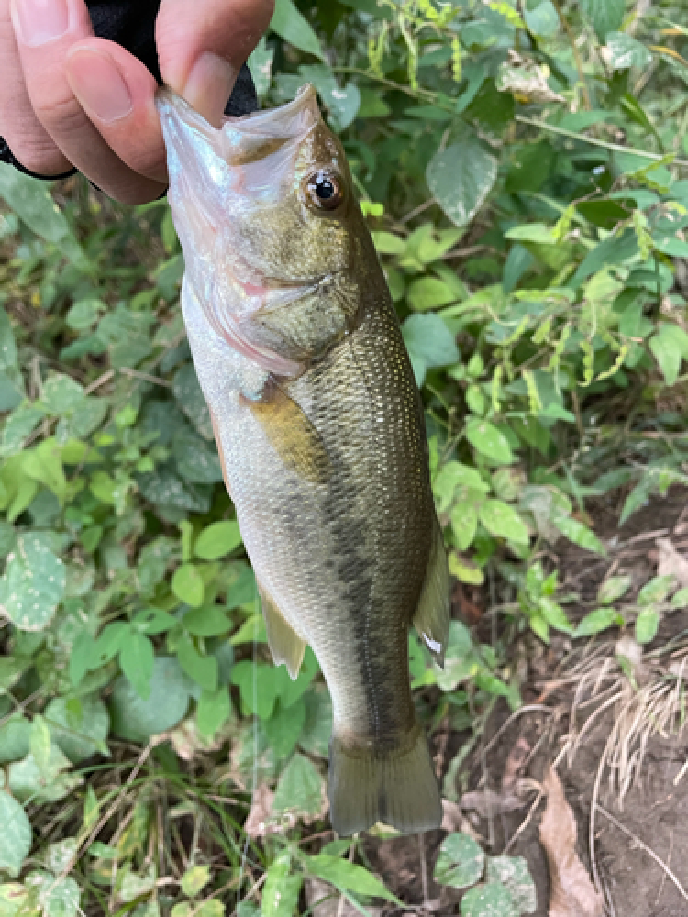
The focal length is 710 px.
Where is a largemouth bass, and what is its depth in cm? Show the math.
Location: (318, 433)
Edge pixels: (246, 120), (406, 829)
Span in the image = √((406 - 246)² + (829 - 120)²) = 727 px
True span ≈ 21.5 cm
Distance = focal length × true span / span in the image = 710 × 21.5 / 727 = 21.0 cm
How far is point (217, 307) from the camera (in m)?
0.206
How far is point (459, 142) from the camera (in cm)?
31.2
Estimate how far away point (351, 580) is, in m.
0.221
